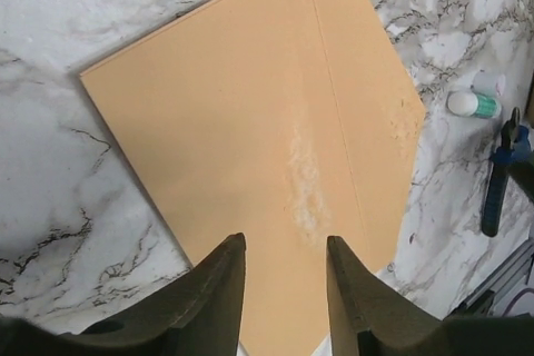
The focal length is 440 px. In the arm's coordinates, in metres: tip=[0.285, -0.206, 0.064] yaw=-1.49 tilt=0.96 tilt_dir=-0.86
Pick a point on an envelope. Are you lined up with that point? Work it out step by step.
Envelope: pixel (265, 115)
Spot straight below the gripper: (197, 207)
Offset right in the picture ≈ 0.039 m
Offset up in the picture ≈ 0.033 m
Picture right, in the arm's axes = (cos(yaw), sin(yaw)) = (cos(-1.49), sin(-1.49)) = (0.081, -0.997)
Picture up, in the arm's axes = (-sin(yaw), cos(yaw)) = (0.997, 0.081)
Move = offset right × picture right + offset up × picture up = 0.039 × (0.081, -0.997) + 0.033 × (0.997, 0.081) = (0.036, -0.036) m
New position = tip + move = (0.285, -0.206) + (0.036, -0.036) = (0.321, -0.242) m
Distance to move = √(0.036² + (-0.036)²) = 0.051 m
Lined up (within 0.02 m)? 0.051 ≥ 0.02, so no
